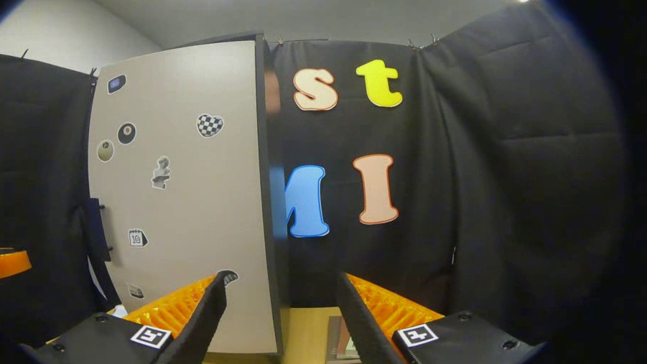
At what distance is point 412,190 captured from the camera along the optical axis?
899mm

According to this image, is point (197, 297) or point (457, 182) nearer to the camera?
point (197, 297)

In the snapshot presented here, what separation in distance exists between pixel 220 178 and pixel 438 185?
82.5 centimetres

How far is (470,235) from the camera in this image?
71.0 centimetres

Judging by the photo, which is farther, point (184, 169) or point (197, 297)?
point (184, 169)

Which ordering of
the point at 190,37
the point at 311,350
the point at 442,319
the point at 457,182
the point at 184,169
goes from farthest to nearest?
1. the point at 190,37
2. the point at 457,182
3. the point at 311,350
4. the point at 184,169
5. the point at 442,319

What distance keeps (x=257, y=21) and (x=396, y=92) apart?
2.20 m

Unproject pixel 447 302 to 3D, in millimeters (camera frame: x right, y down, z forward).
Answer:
(551, 553, 730)

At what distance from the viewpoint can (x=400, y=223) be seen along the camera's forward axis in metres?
0.89

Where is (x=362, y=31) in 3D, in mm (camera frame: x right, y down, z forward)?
(590, -2039, 2200)

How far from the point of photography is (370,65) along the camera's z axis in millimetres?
957

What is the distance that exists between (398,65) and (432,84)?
20.2 centimetres

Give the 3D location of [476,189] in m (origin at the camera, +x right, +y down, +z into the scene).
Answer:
(0.582, 0.032, 0.722)

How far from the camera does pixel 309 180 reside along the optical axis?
0.86 meters

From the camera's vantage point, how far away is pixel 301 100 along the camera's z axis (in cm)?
89.0

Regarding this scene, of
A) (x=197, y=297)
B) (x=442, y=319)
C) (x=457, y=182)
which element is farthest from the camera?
(x=457, y=182)

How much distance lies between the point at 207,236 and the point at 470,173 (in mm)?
880

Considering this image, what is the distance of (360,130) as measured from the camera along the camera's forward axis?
2.991ft

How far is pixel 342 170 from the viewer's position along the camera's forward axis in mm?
884

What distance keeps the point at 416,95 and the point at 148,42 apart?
3125mm

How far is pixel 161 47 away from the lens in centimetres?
199.7

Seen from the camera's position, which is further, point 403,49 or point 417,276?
point 403,49

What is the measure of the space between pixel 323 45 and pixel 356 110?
43.4cm
